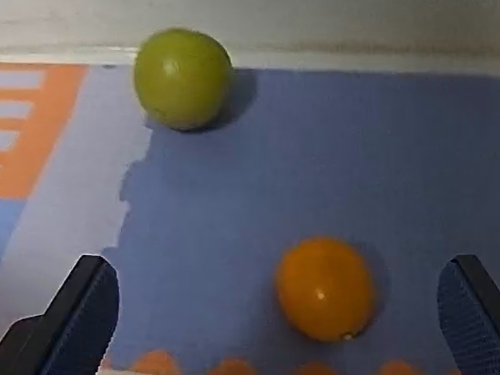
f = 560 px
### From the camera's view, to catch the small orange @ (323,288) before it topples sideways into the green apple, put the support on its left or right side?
Left

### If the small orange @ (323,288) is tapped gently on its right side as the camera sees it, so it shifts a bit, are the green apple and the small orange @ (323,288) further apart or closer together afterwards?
Closer together

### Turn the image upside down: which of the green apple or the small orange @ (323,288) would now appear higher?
The small orange

